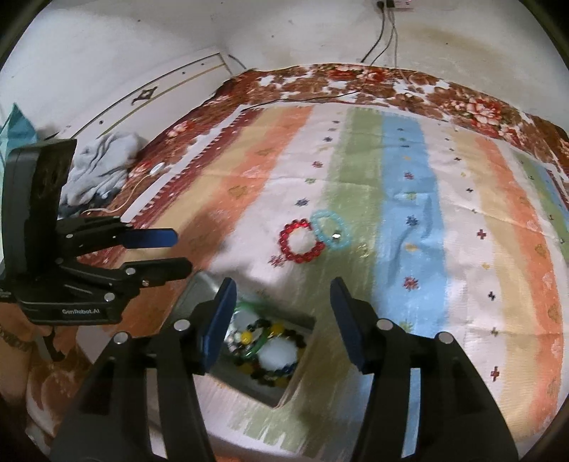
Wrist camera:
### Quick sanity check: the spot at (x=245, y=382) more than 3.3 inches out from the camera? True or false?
true

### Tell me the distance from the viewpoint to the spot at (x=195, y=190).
Somewhere near 17.3 inches.

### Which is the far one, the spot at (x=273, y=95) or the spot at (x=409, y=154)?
The spot at (x=273, y=95) is further away.

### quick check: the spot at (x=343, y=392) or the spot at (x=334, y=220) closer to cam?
The spot at (x=343, y=392) is closer to the camera.

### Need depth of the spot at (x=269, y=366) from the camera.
8.2 inches or so.

